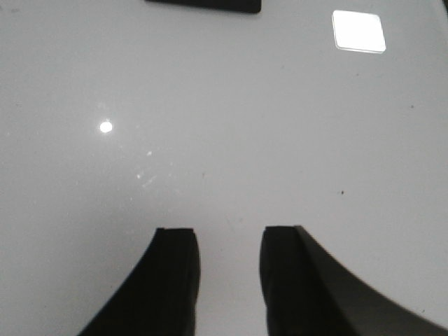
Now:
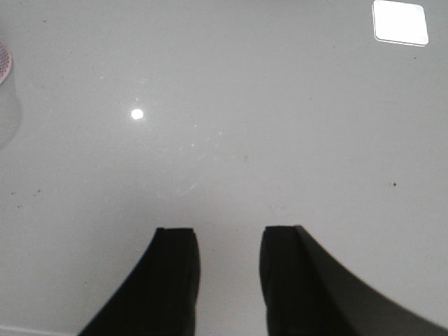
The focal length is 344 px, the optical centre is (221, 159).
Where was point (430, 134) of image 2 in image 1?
[389, 136]
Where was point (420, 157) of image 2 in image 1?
[379, 159]
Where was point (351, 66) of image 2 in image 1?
[314, 74]
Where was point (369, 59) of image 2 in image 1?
[331, 67]
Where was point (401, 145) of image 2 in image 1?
[362, 148]
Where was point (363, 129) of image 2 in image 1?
[326, 134]
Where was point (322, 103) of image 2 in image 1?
[287, 110]
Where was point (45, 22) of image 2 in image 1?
out of view
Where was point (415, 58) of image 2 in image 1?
[373, 65]
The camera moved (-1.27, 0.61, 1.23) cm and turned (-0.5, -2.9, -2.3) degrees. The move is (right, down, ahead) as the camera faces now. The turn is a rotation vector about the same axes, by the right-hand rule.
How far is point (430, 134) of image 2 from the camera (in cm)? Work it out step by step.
Match in image 1: (389, 136)
Lens distortion: small
With the camera's turn undone = (389, 136) rotated by (0.5, 2.9, 2.3) degrees = (412, 140)
Parallax in x = 412 - 430 = -18 px
Pixels from centre = 412 - 221 = 191 px
Depth = (focal length * move right - pixels from centre * move ahead) / parallax = (344 * (-1.27) - 191 * 1.23) / (-18) = (-436.88 - 234.93) / (-18) = -671.81 / (-18) = 37.3 cm
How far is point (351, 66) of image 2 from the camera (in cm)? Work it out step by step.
Match in image 1: (314, 74)
Lens distortion: small
With the camera's turn undone = (314, 74) rotated by (0.5, 2.9, 2.3) degrees = (337, 74)
Parallax in x = 337 - 351 = -14 px
Pixels from centre = 337 - 221 = 116 px
Depth = (focal length * move right - pixels from centre * move ahead) / parallax = (344 * (-1.27) - 116 * 1.23) / (-14) = (-436.88 - 142.68) / (-14) = -579.56 / (-14) = 41.4 cm
